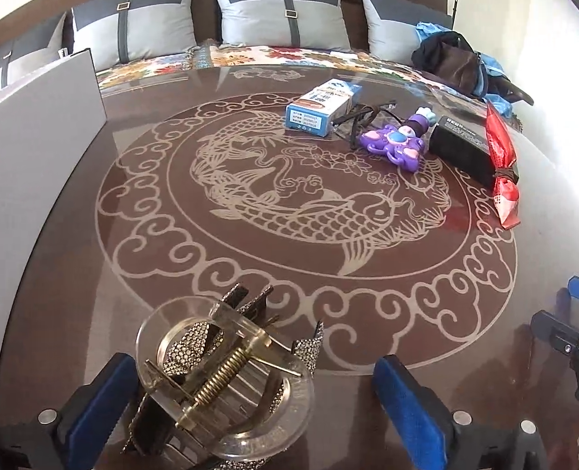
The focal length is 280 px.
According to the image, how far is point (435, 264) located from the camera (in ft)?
0.520

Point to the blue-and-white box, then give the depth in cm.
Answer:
(320, 106), 24.7 cm

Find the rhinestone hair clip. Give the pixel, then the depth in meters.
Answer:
[225, 393], 0.080 meters

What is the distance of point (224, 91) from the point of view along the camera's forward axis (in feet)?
1.080

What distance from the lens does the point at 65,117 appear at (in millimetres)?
175

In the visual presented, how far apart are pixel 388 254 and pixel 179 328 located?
0.121m

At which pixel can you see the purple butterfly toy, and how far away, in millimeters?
(393, 141), 224 millimeters

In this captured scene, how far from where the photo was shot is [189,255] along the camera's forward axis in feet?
0.470

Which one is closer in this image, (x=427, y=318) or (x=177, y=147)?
(x=427, y=318)

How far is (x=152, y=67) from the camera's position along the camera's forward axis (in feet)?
2.378

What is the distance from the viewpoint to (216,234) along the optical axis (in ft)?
0.510

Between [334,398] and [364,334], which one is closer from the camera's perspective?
[334,398]

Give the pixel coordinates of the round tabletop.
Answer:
(352, 370)

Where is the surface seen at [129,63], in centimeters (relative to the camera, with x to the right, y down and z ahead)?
(-58.4, -70.9, 82.3)

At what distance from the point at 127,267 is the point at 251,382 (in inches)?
3.83

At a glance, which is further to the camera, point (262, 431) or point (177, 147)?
point (177, 147)

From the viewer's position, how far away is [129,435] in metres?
0.077

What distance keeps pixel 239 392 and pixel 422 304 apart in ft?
0.352

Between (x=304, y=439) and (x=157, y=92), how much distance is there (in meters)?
0.423

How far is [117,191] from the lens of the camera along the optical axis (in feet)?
0.580

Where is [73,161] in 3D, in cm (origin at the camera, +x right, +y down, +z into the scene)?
(-19.2, -7.7, 19.5)
